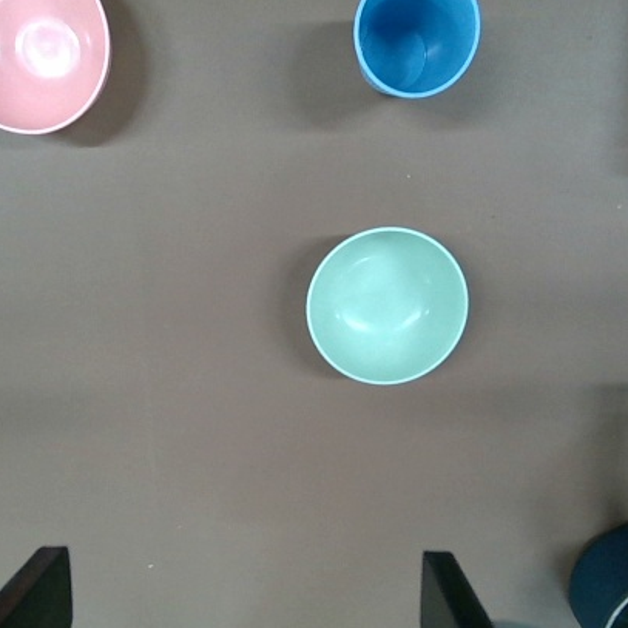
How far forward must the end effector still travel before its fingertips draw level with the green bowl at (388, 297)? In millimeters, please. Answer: 392 millimeters
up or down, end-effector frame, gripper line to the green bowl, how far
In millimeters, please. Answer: up by 60 millimeters
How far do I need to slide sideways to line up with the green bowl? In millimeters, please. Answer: right by 103 millimeters
